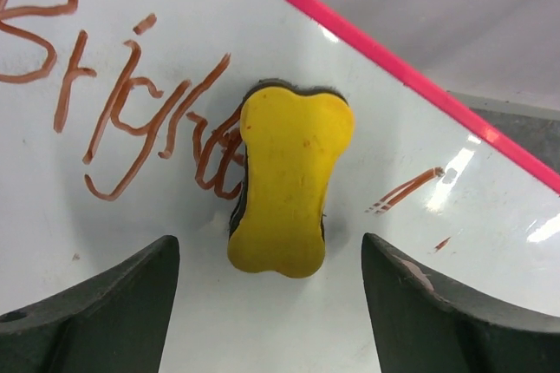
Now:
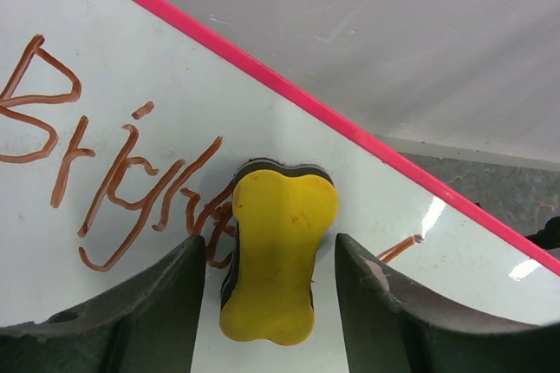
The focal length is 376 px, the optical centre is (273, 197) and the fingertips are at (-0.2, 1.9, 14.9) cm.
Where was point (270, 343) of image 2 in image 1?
[279, 275]
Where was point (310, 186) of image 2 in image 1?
[324, 107]
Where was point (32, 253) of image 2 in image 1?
[38, 181]
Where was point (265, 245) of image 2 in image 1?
[274, 171]
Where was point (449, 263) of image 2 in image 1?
[471, 199]
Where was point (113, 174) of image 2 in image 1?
[116, 96]
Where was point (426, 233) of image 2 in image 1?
[449, 167]
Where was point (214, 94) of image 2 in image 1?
[221, 5]
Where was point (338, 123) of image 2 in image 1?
[357, 39]
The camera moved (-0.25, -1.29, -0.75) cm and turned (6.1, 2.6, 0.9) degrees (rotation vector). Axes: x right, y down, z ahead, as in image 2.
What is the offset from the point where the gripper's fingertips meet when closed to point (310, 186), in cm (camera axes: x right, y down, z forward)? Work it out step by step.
Match in image 1: (324, 107)
Lens distortion: small
With the camera's turn undone = (324, 107) rotated by (-6.1, -2.6, -0.9) degrees = (305, 148)
Disparity in y = 148 - 186 = -38 px
Pixels from centre = 148 - 197 = -49 px
Depth = (focal length · move down - pixels from centre · move ahead) / disparity = (376 · (-1.29) - (-49) · (-0.75)) / (-38) = (-485.04 - 36.75) / (-38) = -521.79 / (-38) = 13.7 cm
Right of the camera = (x - centre x) · depth / focal length = (310 - 273) · 13.7 / 376 = 1.3 cm
Down from the camera = (y - centre y) · depth / focal length = (186 - 197) · 13.7 / 376 = -0.4 cm
From the fingertips = (right, down, depth) - fingertips = (1.3, -0.4, 13.7) - (-0.2, 1.9, 14.9) = (1.5, -2.3, -1.2) cm
Is that point where the fingertips would close? no
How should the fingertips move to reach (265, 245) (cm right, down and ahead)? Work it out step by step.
Match in image 1: (274, 171)
Lens distortion: small
With the camera's turn undone = (274, 171) rotated by (-6.1, -2.6, -0.9) degrees = (257, 211)
Disparity in y = 211 - 245 = -34 px
Pixels from centre = 211 - 197 = 14 px
Depth = (focal length · move down - pixels from centre · move ahead) / disparity = (376 · (-1.29) - 14 · (-0.75)) / (-34) = (-485.04 - (-10.5)) / (-34) = -474.54 / (-34) = 14.0 cm
Right of the camera = (x - centre x) · depth / focal length = (265 - 273) · 14.0 / 376 = -0.3 cm
Down from the camera = (y - centre y) · depth / focal length = (245 - 197) · 14.0 / 376 = 1.8 cm
From the fingertips = (right, down, depth) - fingertips = (-0.3, 1.8, 14.0) - (-0.2, 1.9, 14.9) = (-0.1, -0.1, -0.9) cm
Is that point where the fingertips would close? yes
